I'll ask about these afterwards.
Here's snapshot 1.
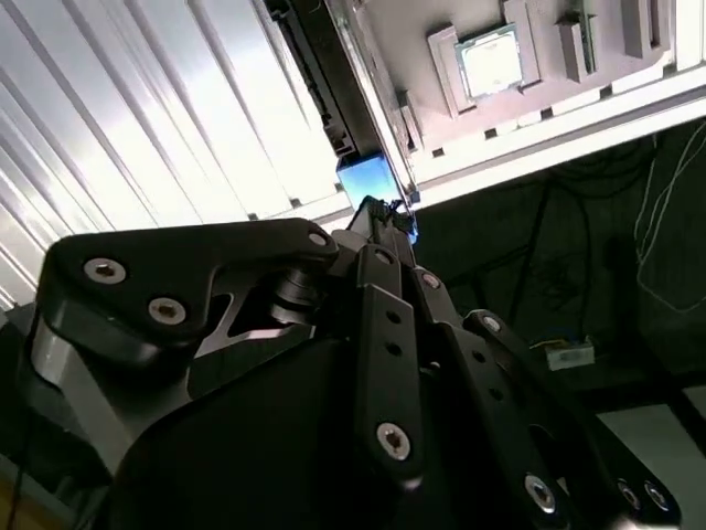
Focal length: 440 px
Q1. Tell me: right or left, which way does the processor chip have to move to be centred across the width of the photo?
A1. left

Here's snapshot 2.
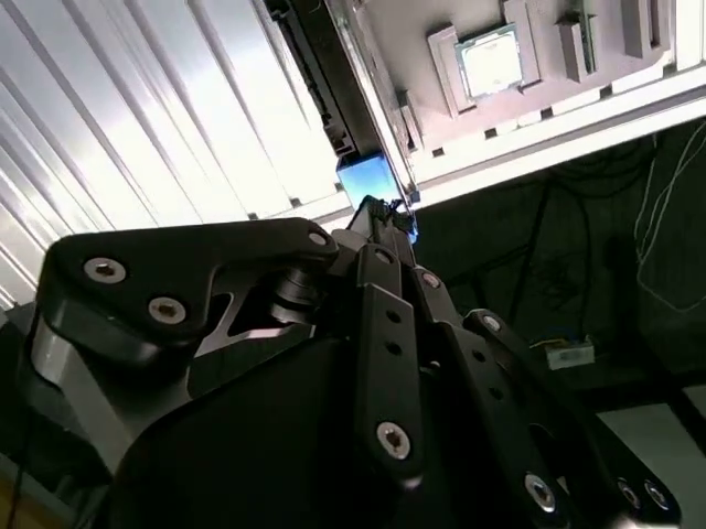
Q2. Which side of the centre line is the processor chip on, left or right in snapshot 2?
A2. right

